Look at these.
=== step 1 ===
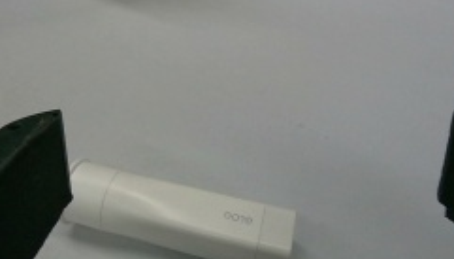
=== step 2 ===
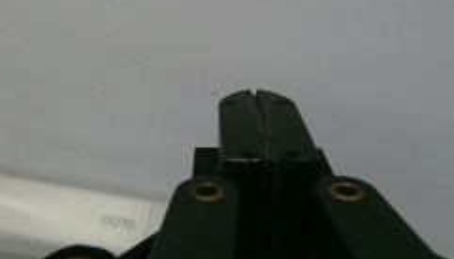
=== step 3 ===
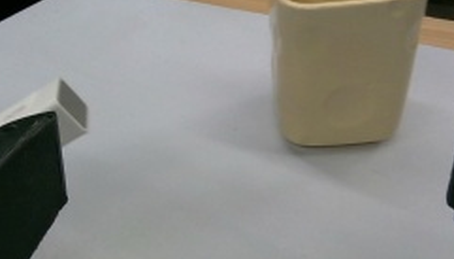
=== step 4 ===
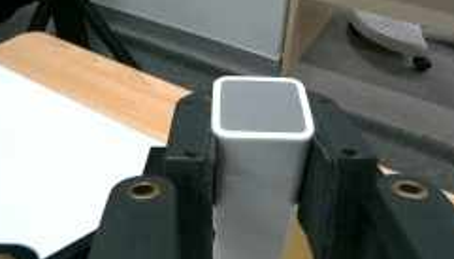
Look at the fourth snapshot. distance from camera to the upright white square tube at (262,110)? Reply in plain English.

Around 93mm.

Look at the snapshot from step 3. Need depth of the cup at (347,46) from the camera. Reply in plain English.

223mm.

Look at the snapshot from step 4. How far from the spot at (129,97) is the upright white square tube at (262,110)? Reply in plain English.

Close to 349mm.

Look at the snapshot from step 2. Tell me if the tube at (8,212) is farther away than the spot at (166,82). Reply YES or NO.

NO

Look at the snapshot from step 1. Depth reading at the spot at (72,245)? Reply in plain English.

I'd estimate 163mm.

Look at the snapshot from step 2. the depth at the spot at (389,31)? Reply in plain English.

Roughly 209mm from the viewpoint.

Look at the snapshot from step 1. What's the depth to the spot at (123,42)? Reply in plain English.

I'd estimate 262mm.

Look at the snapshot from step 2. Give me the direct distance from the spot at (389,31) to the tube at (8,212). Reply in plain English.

Somewhere around 188mm.

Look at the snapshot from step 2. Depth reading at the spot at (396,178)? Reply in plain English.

157mm.

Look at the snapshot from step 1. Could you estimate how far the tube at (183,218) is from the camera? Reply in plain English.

Approximately 151mm.

